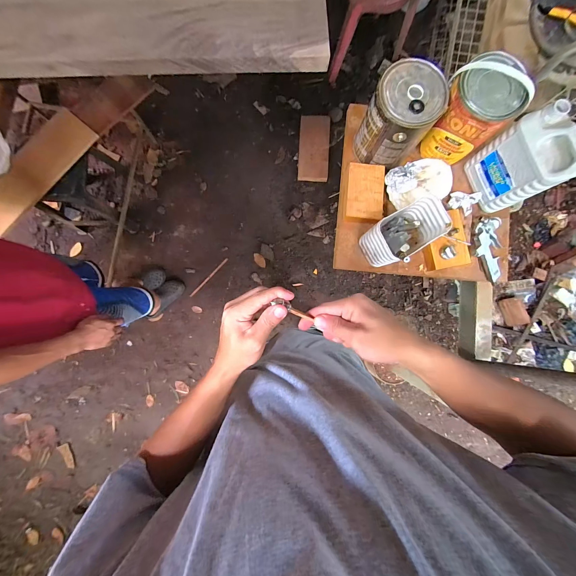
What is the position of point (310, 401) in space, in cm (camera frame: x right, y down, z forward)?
(2.7, 13.8, 30.0)

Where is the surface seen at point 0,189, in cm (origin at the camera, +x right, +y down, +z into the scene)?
(-116.7, -40.0, 100.1)

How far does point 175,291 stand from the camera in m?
1.476

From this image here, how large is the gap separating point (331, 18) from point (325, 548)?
6.657 ft

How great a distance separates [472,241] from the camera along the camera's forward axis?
2.383 ft

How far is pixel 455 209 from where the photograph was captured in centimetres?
74.1

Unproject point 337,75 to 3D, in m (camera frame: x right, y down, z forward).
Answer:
(0.320, -1.372, 1.596)

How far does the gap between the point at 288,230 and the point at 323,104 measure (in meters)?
0.884

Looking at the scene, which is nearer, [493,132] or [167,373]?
[493,132]

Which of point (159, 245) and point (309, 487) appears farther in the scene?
point (159, 245)

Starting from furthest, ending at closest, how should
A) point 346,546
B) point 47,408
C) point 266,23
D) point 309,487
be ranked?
point 47,408
point 266,23
point 309,487
point 346,546

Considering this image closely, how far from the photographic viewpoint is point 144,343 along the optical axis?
144.8cm

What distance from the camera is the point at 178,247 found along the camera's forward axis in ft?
4.906

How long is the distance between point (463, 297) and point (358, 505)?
84.5 centimetres

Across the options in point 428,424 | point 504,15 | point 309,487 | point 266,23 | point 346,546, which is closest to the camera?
point 346,546

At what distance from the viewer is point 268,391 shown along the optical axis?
35.8 cm

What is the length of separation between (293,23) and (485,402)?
947 mm

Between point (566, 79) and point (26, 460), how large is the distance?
280.4cm

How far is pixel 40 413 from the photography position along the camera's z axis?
4.680 feet

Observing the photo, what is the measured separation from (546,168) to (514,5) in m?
0.794

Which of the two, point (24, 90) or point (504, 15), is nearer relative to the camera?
point (504, 15)

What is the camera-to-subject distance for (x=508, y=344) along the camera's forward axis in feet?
5.235

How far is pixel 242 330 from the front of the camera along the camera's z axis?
30.5 cm
